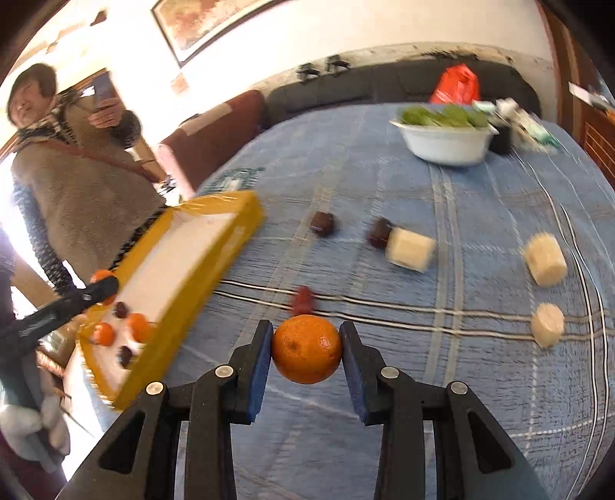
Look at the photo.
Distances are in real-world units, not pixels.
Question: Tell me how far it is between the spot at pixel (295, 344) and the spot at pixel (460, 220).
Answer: 19.7 cm

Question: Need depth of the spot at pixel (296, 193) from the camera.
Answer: 32.2 cm

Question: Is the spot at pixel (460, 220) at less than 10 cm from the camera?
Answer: No

